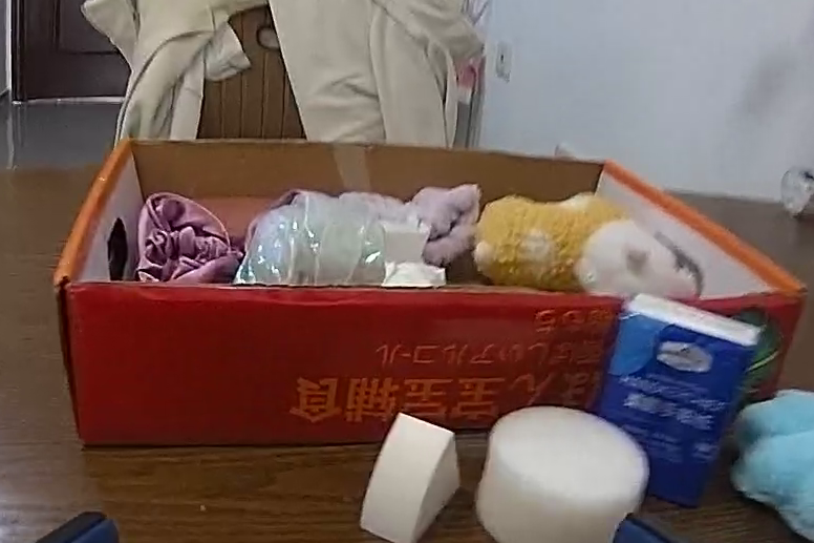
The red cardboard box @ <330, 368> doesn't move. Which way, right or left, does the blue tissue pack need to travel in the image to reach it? left
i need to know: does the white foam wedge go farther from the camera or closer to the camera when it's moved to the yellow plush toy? farther
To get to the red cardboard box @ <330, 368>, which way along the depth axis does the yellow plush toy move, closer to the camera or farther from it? closer
